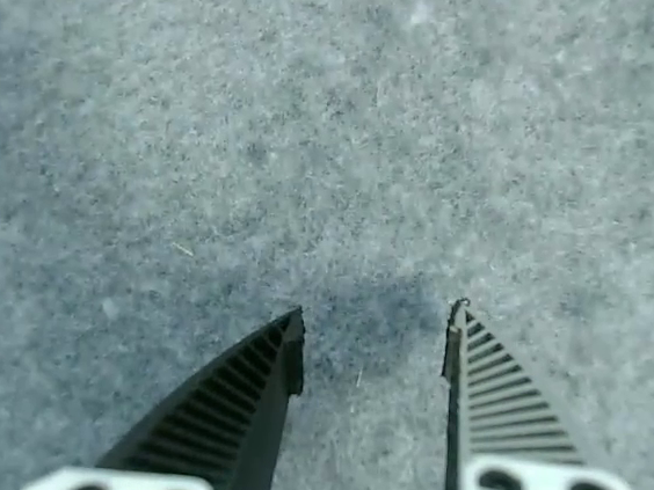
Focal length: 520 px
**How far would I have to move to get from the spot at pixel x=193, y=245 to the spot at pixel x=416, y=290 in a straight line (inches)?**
2.3 in

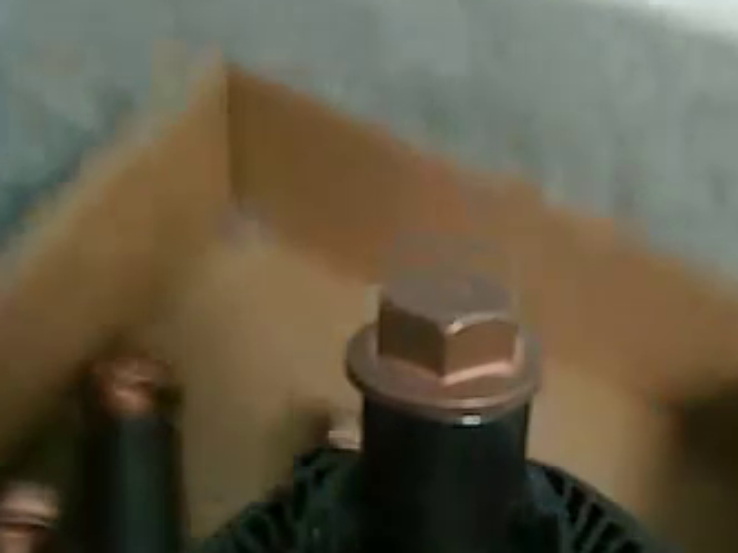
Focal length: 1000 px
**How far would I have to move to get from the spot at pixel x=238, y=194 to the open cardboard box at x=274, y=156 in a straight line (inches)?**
0.8 in

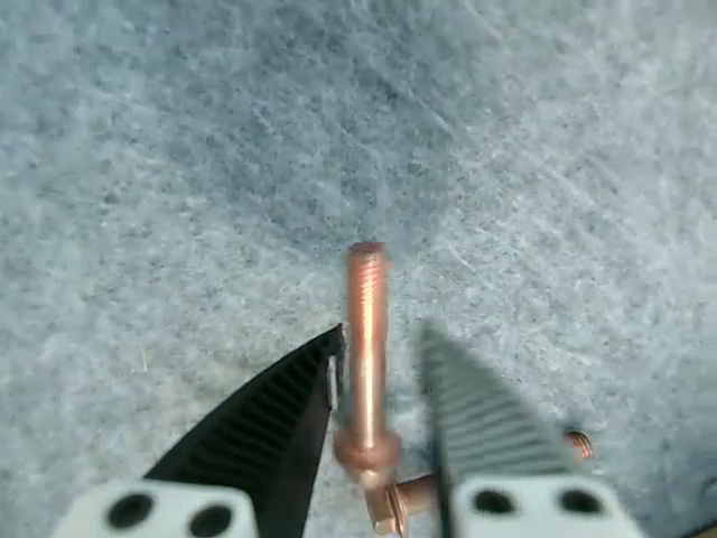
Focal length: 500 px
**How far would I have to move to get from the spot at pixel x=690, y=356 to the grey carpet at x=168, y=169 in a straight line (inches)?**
6.6 in

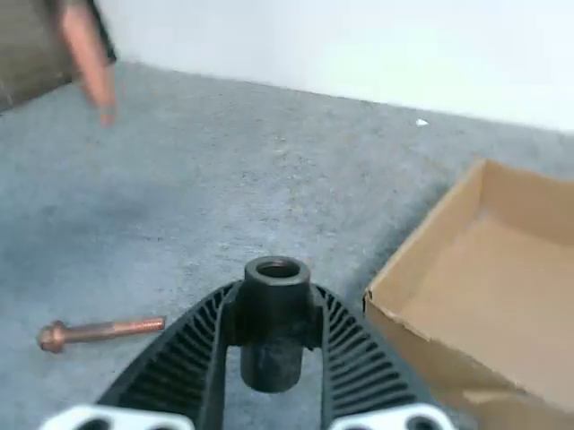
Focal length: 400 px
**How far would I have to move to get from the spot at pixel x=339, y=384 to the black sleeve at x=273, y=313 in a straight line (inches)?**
1.2 in

